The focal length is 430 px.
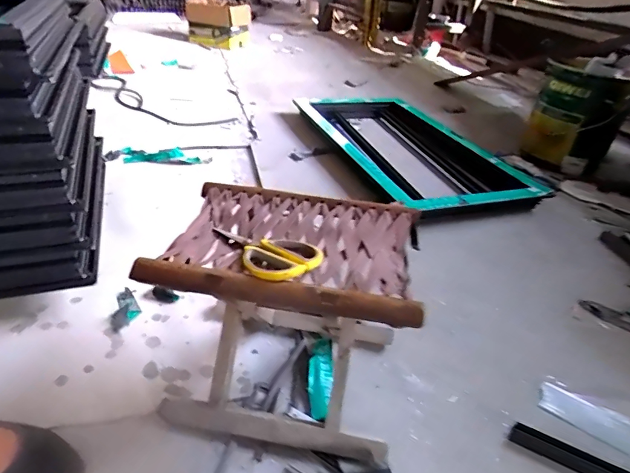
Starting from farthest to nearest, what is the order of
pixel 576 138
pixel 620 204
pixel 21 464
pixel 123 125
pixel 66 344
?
pixel 123 125 → pixel 576 138 → pixel 620 204 → pixel 66 344 → pixel 21 464

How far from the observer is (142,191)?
1.287 meters

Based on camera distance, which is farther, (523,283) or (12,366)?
(523,283)

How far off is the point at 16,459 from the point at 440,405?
57.2cm

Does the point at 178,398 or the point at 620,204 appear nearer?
the point at 178,398

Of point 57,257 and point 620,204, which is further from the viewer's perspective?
point 620,204

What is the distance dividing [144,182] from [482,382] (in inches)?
41.79

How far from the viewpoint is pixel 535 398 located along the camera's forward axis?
688 mm

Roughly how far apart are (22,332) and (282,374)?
0.436 meters

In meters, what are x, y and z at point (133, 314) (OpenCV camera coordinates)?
(-0.316, 0.136, 0.745)

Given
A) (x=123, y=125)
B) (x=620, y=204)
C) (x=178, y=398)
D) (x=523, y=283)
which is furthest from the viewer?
(x=123, y=125)

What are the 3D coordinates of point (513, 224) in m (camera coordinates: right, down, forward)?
(0.511, -0.032, 1.103)

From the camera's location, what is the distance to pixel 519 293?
0.863 m

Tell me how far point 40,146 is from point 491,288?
834mm

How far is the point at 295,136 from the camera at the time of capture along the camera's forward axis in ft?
5.054

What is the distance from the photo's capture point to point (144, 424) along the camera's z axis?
0.599m

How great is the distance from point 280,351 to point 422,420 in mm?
246

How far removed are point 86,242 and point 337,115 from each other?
3.946 ft

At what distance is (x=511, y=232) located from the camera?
104.3cm

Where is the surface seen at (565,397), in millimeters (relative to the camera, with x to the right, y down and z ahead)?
(402, 258, 689)

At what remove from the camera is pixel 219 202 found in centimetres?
61.8

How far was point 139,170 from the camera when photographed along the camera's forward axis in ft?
4.247

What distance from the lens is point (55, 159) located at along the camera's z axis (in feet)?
2.136
